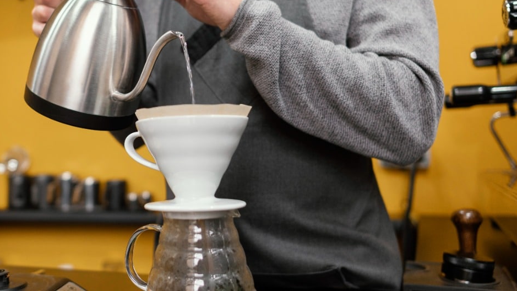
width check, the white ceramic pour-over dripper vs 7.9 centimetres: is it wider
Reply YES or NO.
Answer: YES.
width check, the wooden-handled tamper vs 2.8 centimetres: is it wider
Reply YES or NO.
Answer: YES.
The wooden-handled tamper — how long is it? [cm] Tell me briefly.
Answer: around 8.9 centimetres
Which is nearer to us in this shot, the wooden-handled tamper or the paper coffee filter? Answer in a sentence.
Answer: That would be the paper coffee filter.
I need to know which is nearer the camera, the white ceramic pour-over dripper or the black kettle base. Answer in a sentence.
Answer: Pretty sure it's the white ceramic pour-over dripper.
